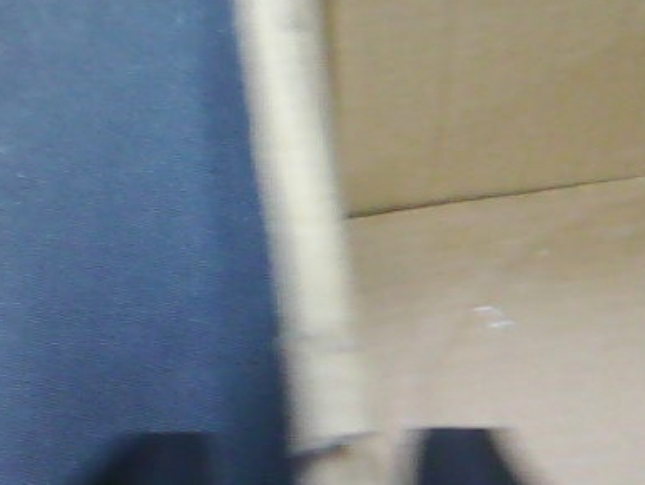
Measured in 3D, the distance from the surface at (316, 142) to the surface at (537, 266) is 23.3 centimeters.
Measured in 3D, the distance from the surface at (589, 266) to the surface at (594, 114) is 6.1 centimeters.
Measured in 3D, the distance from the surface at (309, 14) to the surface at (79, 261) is 17.5 centimeters.
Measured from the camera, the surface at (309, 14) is 22.7 centimeters away.
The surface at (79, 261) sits 35.2 centimeters from the camera.
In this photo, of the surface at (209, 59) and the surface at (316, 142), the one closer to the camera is the surface at (316, 142).
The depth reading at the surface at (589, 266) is 32.9 centimeters.
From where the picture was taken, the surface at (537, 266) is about 33.0 centimeters away.
